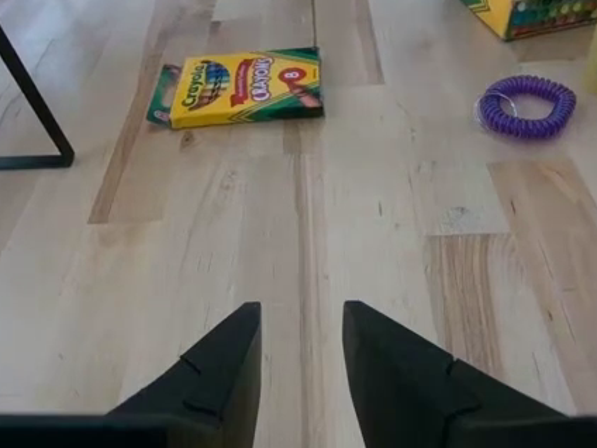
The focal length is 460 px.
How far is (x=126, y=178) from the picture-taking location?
267mm

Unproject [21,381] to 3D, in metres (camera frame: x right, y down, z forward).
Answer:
(-0.121, 0.069, 0.188)

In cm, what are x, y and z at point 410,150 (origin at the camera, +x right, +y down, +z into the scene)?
(6.3, -4.2, 26.5)

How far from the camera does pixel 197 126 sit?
0.959ft

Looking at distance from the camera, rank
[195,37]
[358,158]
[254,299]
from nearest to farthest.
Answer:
1. [254,299]
2. [358,158]
3. [195,37]

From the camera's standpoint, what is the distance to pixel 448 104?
29.0 cm

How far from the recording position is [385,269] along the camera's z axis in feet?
0.703

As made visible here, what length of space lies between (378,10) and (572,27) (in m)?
0.137

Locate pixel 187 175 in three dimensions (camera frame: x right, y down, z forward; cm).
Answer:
(-6.5, -2.8, 26.5)

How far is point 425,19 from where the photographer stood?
1.176ft

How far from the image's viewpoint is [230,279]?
0.216 m

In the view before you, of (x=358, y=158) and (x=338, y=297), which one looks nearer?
(x=338, y=297)

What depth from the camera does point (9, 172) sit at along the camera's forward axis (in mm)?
279

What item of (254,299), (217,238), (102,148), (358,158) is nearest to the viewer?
(254,299)

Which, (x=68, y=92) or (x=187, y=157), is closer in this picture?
(x=187, y=157)

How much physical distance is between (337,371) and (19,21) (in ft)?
1.476

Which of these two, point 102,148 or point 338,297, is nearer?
point 338,297

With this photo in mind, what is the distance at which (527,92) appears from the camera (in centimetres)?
28.8

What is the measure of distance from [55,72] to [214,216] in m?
0.220

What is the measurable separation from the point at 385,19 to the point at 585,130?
0.172 m

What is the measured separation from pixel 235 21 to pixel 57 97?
0.515 feet

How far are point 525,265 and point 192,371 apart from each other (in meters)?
0.186

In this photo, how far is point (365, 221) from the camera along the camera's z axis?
0.233 meters
